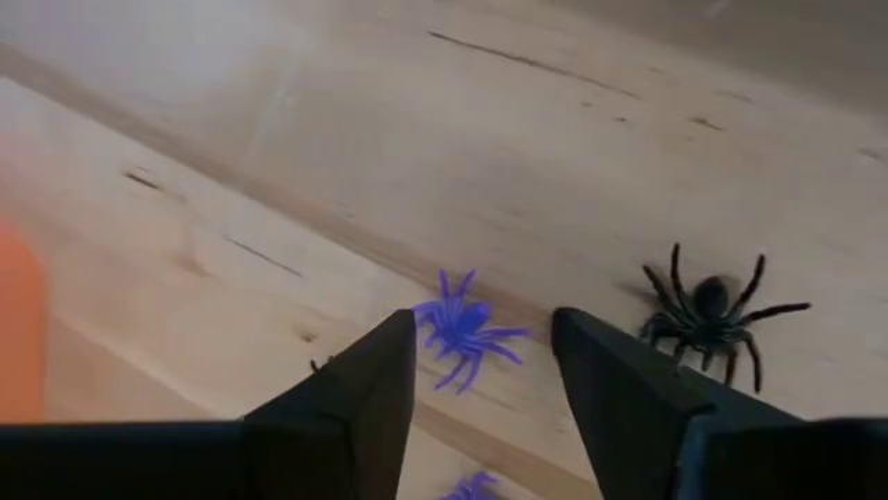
Q1. If some code reports x(the purple spider seen at (x=461, y=327)) < x(the black spider seen at (x=711, y=313)) for this photo, which way across the image, left or right, does its x-axis run?
A1. Right.

Q2. Which direction should a lid resting on the black spider seen at (x=711, y=313) be shifted in the image to cover the purple spider seen at (x=461, y=327) instead, left or right?
A2. Left.

